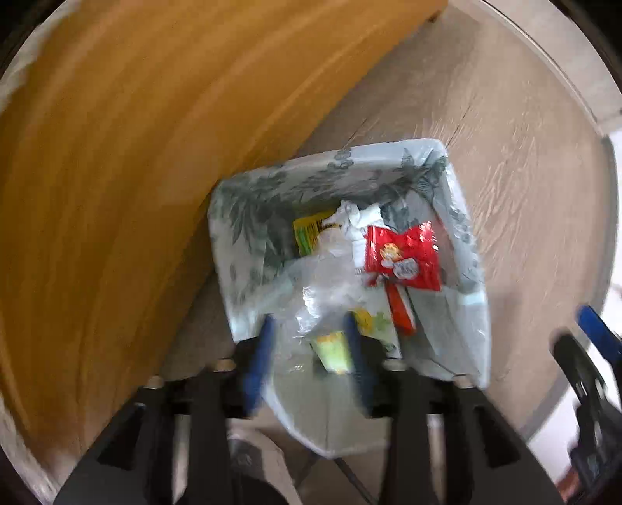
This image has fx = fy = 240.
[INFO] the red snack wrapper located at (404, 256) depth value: 10 inches
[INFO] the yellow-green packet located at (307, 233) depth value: 12 inches
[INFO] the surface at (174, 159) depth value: 4 inches
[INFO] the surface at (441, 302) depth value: 8 inches
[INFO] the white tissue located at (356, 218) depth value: 11 inches
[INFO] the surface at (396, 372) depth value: 3 inches
